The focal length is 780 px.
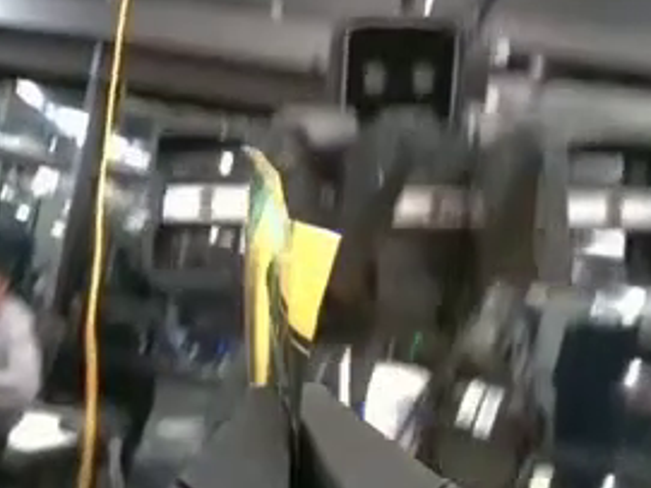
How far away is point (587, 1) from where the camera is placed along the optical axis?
8.894ft

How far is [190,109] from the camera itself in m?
2.813

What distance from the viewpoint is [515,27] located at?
2.710 metres

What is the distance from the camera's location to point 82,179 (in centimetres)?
291.0

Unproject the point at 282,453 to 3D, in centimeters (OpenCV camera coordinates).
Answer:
(-0.5, 2.2, 8.1)

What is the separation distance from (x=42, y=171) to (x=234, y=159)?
2.852 metres

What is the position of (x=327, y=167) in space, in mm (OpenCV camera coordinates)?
(0, -26, 275)

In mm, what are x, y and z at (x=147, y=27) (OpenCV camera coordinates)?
(-653, -787, 2812)

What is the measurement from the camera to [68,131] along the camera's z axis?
2.917 m

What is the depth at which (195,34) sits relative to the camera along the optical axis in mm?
2806

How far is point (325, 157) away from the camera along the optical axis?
27.7 cm

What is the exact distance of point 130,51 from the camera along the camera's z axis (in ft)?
9.273

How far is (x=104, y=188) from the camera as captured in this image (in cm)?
284.4
